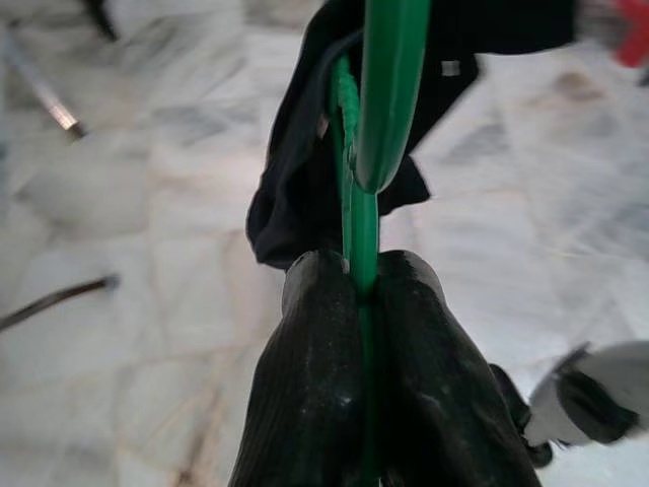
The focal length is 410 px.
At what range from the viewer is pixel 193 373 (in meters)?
0.791

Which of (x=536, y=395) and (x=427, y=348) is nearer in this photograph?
(x=427, y=348)

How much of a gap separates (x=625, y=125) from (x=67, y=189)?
1299 mm

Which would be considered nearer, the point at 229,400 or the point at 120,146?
the point at 229,400

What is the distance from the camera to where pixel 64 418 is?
777mm

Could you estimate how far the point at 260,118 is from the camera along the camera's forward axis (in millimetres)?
969

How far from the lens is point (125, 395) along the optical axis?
0.782 metres

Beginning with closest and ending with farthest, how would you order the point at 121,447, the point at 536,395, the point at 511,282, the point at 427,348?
the point at 427,348 < the point at 536,395 < the point at 121,447 < the point at 511,282

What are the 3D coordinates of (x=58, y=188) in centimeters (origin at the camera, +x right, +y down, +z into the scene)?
(-60.6, -12.4, 91.0)

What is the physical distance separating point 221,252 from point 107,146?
380 mm

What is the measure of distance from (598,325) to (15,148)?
1.331 m

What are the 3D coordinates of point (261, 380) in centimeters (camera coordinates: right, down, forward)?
(-1.1, 2.1, 6.2)

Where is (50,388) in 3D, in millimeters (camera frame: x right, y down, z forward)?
(-545, 279, 796)

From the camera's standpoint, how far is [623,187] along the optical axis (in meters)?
0.933

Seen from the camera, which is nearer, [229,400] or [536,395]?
[536,395]

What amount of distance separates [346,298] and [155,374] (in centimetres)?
83.4

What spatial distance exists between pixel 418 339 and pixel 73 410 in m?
0.928

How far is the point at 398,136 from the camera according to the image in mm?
63

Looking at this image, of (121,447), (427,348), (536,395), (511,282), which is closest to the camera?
(427,348)

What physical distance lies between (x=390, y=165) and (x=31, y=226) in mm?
1044

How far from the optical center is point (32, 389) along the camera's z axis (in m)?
0.797

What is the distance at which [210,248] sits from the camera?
868 millimetres

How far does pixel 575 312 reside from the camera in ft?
2.763
